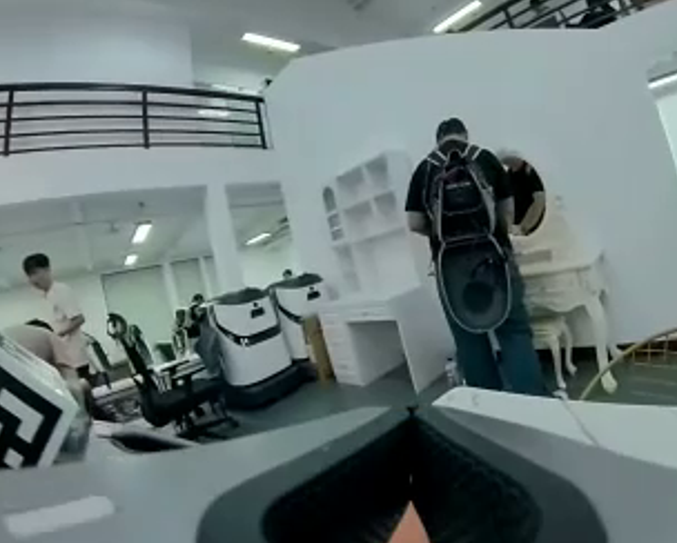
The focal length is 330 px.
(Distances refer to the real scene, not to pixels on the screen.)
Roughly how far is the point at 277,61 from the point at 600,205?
667.4 centimetres

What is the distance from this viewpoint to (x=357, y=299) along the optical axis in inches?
110.03

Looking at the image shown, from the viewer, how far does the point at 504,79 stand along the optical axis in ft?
6.156

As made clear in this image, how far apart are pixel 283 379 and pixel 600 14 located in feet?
16.235

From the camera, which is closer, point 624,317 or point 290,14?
point 624,317

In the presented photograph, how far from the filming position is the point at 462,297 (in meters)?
1.514

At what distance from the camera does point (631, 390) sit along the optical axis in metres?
1.323

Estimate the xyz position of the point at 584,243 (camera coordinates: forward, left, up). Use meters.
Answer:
(1.724, -1.510, 0.155)

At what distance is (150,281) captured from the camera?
24.061 feet

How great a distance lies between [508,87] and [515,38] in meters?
0.354

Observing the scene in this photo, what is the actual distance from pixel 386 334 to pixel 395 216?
107.6 cm

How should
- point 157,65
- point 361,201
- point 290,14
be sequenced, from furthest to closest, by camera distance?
point 290,14 → point 157,65 → point 361,201

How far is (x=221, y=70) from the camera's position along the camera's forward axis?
578.8 cm

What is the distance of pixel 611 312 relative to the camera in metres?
1.662

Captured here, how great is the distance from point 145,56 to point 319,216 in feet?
10.172

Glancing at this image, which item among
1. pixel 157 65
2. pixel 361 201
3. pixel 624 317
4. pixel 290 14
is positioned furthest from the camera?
pixel 290 14

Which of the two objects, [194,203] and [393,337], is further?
[194,203]

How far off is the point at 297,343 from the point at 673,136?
5.051 meters

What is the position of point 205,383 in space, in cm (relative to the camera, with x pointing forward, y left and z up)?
(234.2, 94.2, -78.5)

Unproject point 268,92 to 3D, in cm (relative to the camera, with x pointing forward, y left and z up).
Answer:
(408.5, 98.2, 228.7)

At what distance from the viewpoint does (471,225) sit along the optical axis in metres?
1.455

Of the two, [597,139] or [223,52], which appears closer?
[597,139]

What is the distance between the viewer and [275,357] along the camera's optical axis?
3.161 metres
